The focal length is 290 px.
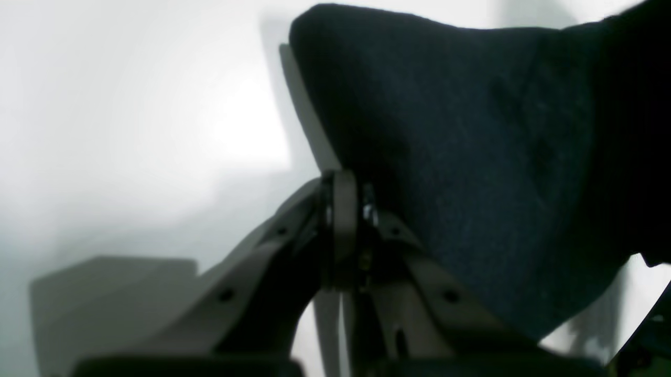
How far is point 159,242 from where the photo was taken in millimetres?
104

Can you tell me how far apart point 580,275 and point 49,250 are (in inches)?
9.87

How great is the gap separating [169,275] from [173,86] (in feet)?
0.231

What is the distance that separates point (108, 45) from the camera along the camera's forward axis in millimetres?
97

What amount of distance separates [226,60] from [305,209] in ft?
0.222

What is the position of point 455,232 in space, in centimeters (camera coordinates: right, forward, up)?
(4.9, 12.2, -1.8)

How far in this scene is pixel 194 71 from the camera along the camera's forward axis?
0.351 feet

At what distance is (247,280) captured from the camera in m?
0.067

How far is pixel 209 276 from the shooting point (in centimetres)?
11.1

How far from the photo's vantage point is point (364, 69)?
0.347 feet

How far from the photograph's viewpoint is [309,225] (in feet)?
0.304

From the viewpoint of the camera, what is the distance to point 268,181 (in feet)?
0.389

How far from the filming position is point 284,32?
0.120 metres

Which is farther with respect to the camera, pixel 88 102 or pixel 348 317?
pixel 348 317

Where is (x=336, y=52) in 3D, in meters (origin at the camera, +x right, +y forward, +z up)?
(-0.002, 0.105, 0.051)

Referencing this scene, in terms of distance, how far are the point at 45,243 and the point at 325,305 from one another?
104 mm

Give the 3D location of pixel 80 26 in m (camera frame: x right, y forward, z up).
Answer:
(-0.087, 0.094, 0.055)

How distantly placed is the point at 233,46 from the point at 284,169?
0.052 m

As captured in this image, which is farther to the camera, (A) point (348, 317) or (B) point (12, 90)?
(A) point (348, 317)

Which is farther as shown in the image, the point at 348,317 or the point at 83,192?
the point at 348,317
